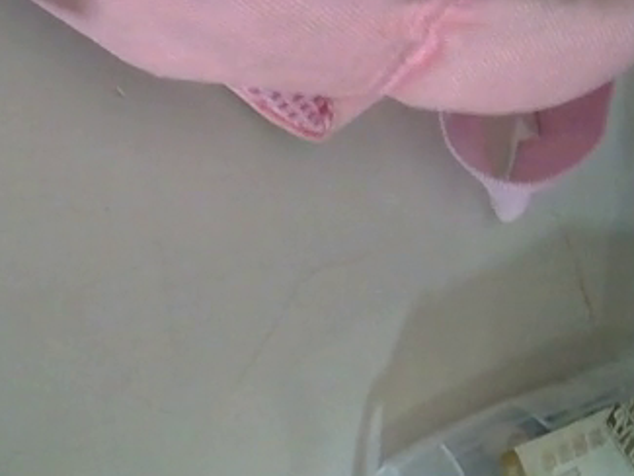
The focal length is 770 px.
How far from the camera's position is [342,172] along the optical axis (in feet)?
0.657

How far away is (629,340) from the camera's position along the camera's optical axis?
0.264 metres

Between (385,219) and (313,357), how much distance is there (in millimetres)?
43

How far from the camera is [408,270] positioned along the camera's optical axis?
211 millimetres

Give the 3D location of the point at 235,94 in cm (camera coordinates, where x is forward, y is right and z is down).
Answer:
(18.3, -2.0, -3.4)

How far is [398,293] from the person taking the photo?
0.207 metres

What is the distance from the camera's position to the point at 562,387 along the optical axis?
0.234 meters

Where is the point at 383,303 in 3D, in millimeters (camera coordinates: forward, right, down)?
(204, 17, 17)

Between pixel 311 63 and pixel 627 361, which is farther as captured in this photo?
pixel 627 361

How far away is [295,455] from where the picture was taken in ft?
0.601

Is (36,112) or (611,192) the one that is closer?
(36,112)

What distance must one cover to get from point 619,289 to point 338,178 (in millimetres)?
116

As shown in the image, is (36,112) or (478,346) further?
(478,346)

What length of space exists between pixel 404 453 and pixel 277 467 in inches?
1.53

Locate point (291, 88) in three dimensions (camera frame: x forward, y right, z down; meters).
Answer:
(0.163, -0.006, -0.031)

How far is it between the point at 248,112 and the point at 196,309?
0.163ft

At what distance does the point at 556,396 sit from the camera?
22.9 centimetres

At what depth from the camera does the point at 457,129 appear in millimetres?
206

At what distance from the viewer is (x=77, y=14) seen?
13.3 cm

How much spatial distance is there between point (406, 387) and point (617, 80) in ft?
0.454

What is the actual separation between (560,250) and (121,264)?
0.144m
